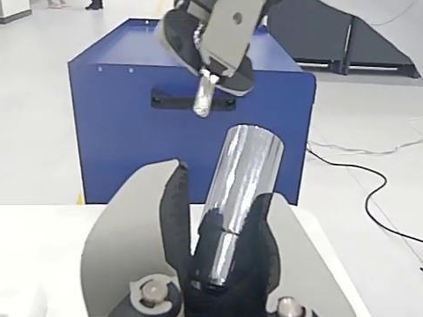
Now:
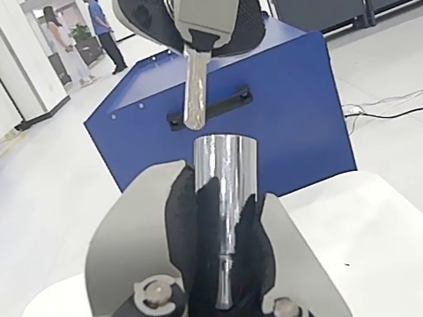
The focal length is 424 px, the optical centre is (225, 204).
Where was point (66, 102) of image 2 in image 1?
[26, 16]
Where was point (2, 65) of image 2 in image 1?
out of view
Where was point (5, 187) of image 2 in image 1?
out of view
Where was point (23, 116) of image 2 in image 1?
out of view
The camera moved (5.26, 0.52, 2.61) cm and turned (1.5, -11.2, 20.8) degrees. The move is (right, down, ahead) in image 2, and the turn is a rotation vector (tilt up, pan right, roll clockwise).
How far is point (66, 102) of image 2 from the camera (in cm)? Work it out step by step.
In image 1: (26, 16)
Lens distortion: too large to triangulate
Depth: about 687.3 cm
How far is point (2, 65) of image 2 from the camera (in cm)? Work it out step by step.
In image 1: out of view, so can't triangulate
Depth: about 584.7 cm
